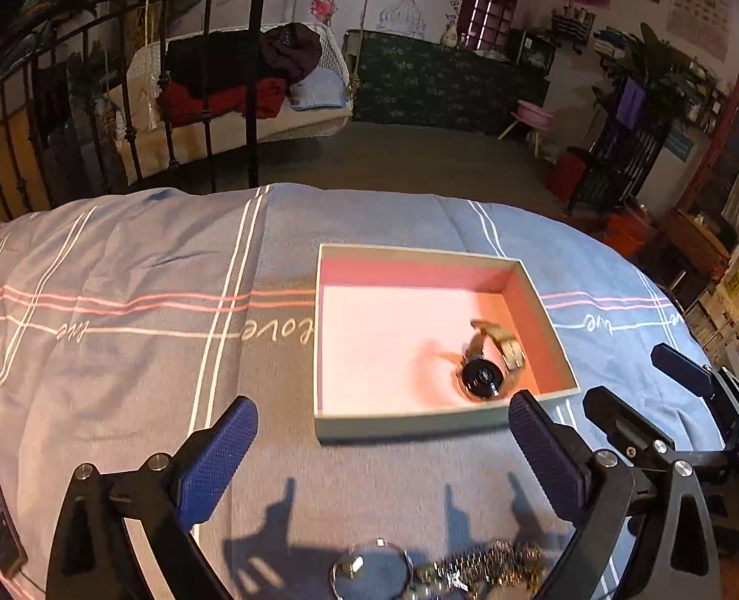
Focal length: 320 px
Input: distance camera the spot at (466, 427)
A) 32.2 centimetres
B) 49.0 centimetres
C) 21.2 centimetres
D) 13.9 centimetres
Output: C
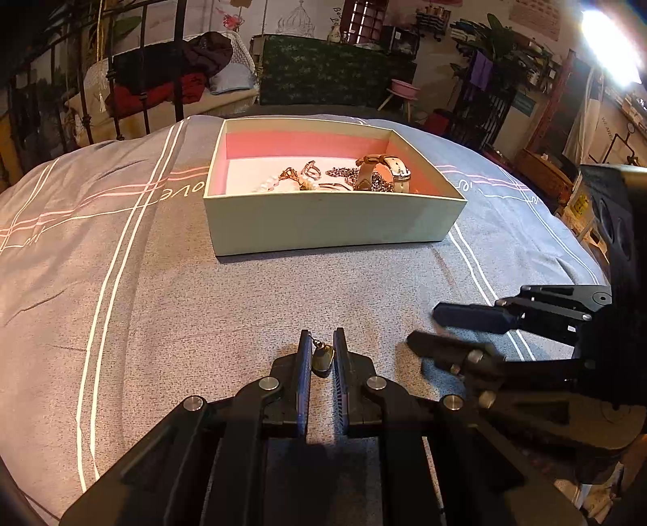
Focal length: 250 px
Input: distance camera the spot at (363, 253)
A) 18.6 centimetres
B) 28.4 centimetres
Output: A
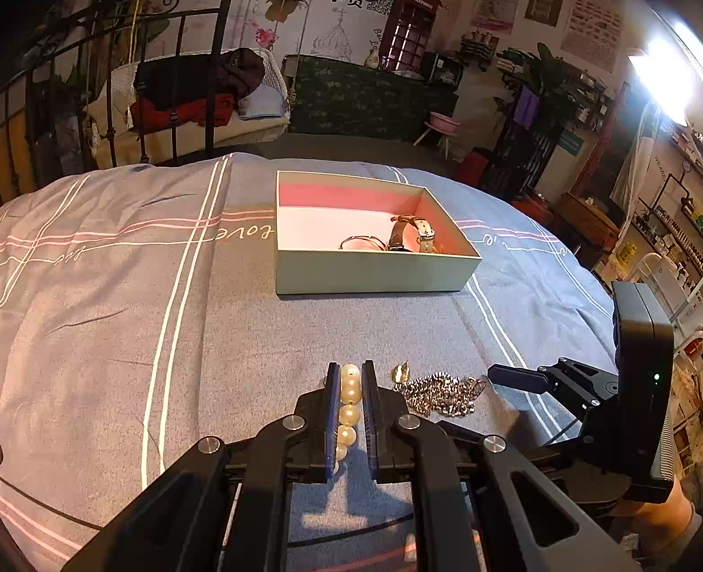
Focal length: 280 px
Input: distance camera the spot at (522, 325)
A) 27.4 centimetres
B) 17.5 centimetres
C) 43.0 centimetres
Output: A
